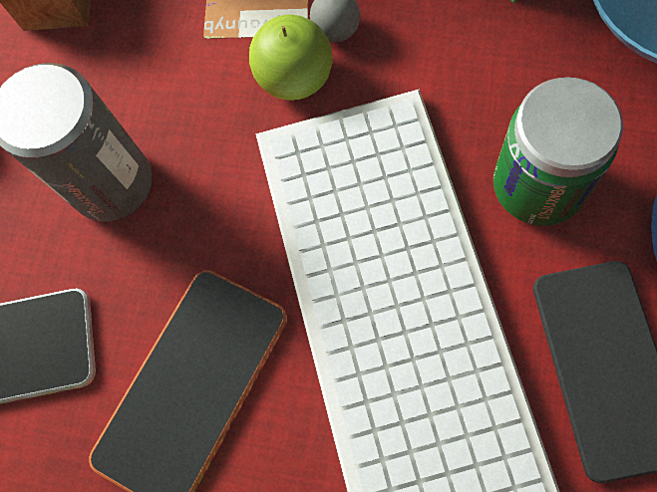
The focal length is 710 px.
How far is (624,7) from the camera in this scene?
559 millimetres

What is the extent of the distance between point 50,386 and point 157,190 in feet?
0.53

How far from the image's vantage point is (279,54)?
1.686 ft

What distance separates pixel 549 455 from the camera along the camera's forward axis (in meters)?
0.47

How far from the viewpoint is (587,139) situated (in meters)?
0.43

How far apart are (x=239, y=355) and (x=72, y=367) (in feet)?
0.39

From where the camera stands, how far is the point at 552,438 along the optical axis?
18.46 inches

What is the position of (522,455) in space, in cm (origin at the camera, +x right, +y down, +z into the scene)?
(12.4, 13.4, 45.1)

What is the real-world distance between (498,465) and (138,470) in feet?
0.78

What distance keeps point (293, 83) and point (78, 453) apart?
303 mm

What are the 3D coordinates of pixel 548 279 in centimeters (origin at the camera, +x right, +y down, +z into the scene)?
(15.4, 2.3, 49.4)

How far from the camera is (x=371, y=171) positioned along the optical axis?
20.53 inches

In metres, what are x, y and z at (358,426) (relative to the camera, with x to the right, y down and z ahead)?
(0.020, 0.119, 0.466)

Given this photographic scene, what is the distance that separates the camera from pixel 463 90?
0.56 meters

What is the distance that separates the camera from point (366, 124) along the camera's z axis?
0.53m

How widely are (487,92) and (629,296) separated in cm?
18.8

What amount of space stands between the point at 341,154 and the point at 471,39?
149 mm

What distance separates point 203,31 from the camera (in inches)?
23.28
